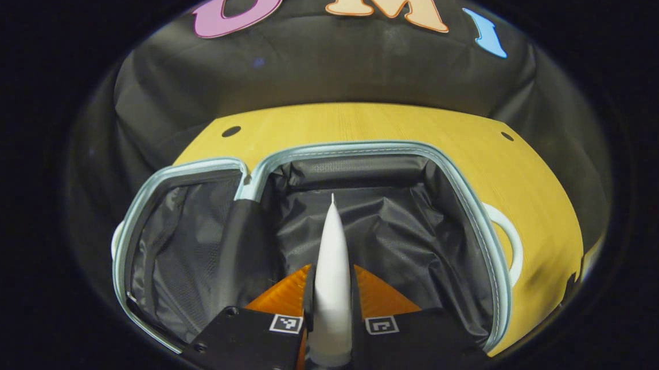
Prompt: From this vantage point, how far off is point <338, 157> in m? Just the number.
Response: 0.210

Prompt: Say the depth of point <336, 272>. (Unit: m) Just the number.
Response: 0.105

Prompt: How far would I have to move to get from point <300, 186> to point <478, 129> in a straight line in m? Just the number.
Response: 0.558

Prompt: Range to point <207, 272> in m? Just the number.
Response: 0.137

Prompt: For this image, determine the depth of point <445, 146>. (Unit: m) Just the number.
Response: 0.333

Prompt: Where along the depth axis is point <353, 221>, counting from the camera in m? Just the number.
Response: 0.206

